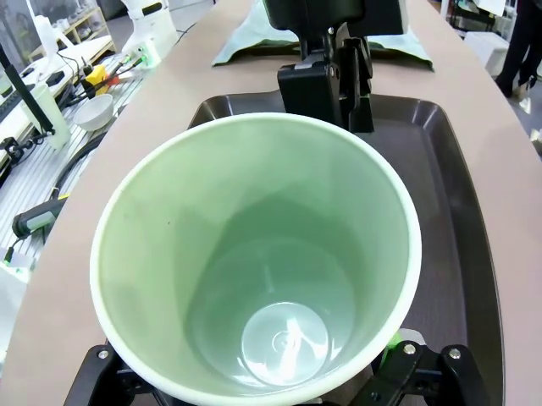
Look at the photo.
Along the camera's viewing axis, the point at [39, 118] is 516 millimetres out.
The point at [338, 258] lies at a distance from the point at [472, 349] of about 144 millimetres.
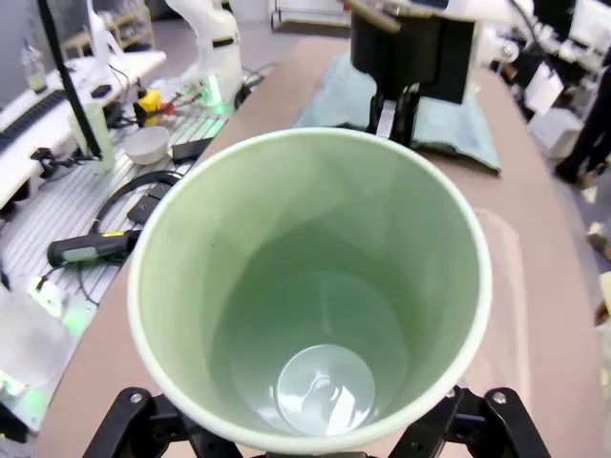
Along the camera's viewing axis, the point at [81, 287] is 517 millimetres out.
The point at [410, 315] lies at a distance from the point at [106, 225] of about 658 millimetres.
